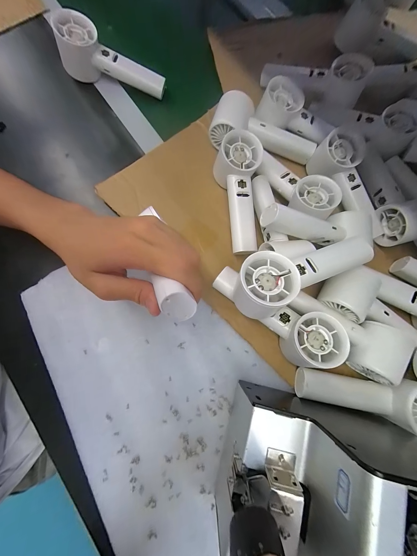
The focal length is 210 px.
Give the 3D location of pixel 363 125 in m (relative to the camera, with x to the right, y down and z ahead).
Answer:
(0.237, -0.233, 0.324)

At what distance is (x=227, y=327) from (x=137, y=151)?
1.024 ft

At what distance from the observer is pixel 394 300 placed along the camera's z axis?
281mm

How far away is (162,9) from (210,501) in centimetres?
106.3

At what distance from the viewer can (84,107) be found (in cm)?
37.1

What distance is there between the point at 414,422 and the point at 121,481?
32.0 cm

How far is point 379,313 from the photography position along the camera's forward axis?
0.26 m

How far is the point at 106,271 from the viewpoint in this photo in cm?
17.3

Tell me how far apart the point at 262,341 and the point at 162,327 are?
5.14 inches

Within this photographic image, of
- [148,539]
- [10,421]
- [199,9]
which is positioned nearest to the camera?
[148,539]

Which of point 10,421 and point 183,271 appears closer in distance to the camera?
point 183,271

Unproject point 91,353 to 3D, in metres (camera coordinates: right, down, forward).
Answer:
(-0.145, 0.094, 0.264)

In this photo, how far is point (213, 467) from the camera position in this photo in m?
0.25

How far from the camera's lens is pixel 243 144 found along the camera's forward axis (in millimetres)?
286

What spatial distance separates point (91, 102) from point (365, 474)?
1.822ft

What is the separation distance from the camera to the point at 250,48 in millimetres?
413

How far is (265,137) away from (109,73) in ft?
0.89

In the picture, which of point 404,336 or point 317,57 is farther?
point 317,57

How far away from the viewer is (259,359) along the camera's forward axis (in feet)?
0.89

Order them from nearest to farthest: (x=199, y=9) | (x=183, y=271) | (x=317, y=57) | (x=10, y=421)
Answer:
(x=183, y=271), (x=10, y=421), (x=317, y=57), (x=199, y=9)

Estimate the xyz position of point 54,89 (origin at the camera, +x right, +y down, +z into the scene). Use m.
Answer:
(-0.273, -0.333, 0.376)

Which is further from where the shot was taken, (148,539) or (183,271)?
(148,539)

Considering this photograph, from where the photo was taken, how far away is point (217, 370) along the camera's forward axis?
0.27 metres
